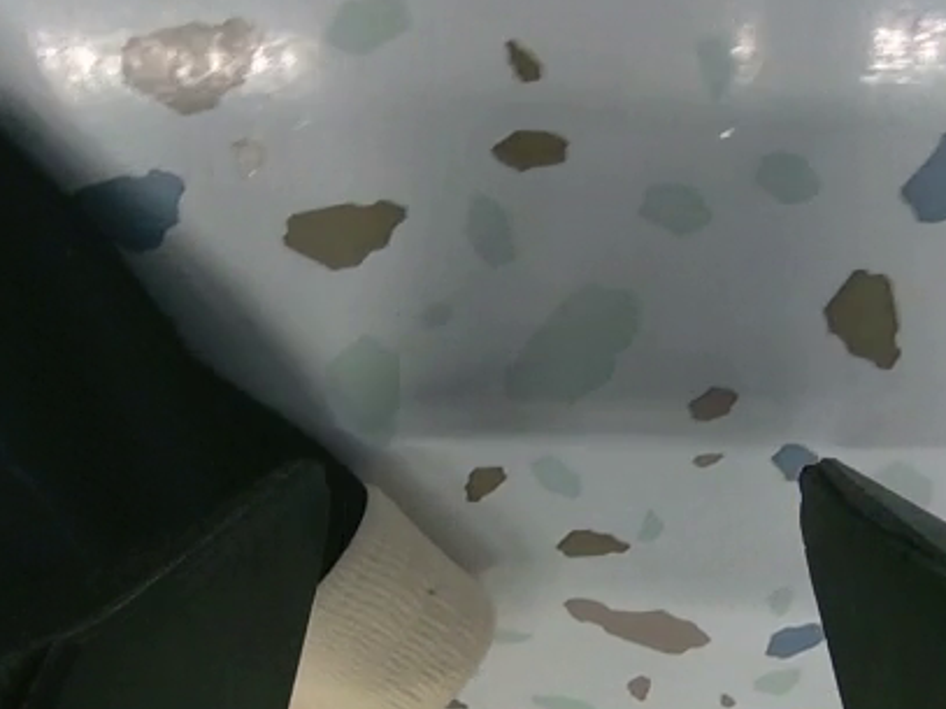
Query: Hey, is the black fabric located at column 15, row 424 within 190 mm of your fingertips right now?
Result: Yep
